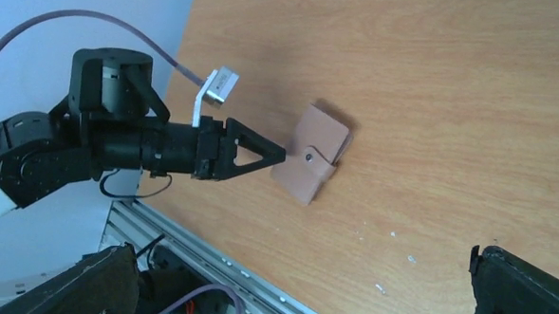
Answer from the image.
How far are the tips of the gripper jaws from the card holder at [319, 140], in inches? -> I estimate 13.9 in.
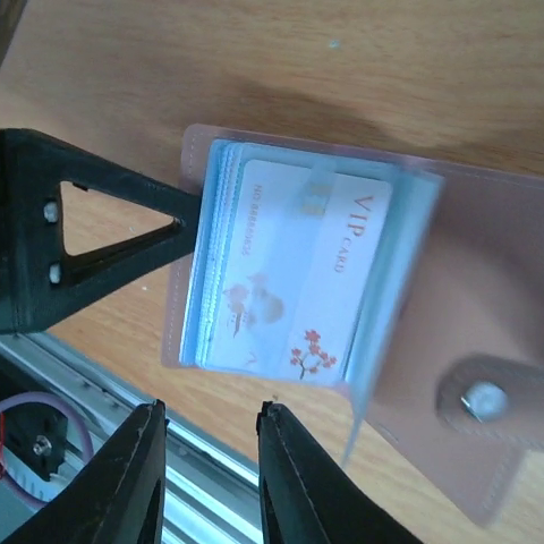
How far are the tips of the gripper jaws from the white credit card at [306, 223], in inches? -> I estimate 3.7 in.
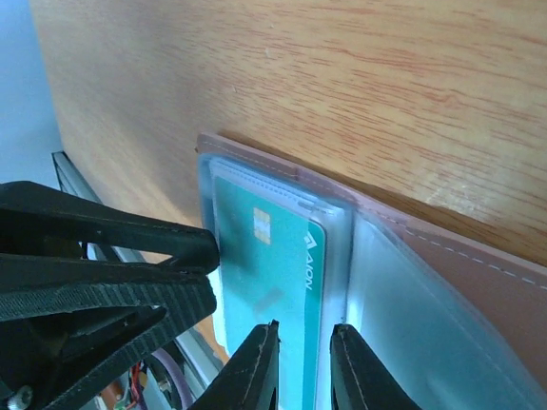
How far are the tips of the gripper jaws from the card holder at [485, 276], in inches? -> I estimate 1.8 in.
